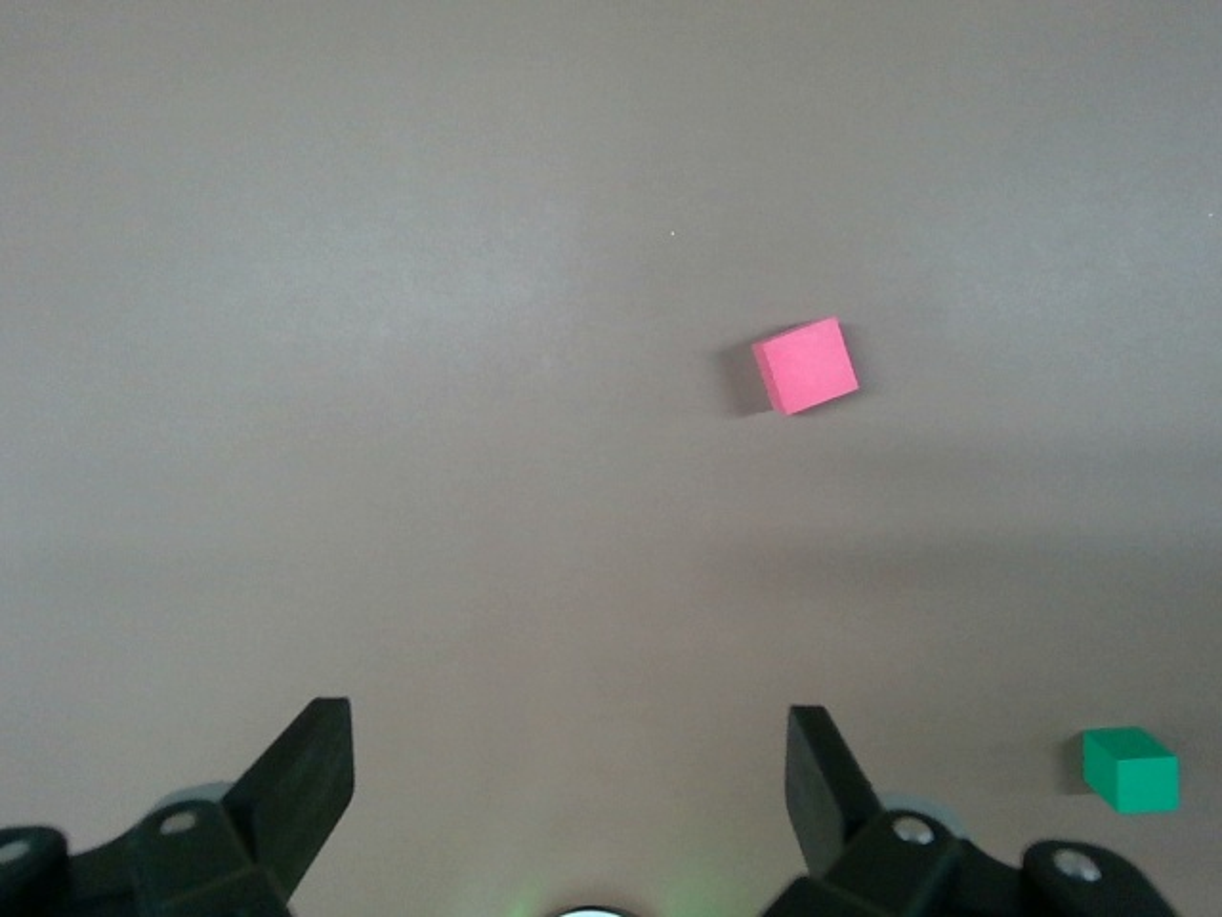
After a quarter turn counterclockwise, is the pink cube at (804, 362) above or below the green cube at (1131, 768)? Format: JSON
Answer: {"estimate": "below"}
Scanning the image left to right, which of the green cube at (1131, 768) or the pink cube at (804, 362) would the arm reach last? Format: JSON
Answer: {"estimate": "the green cube"}
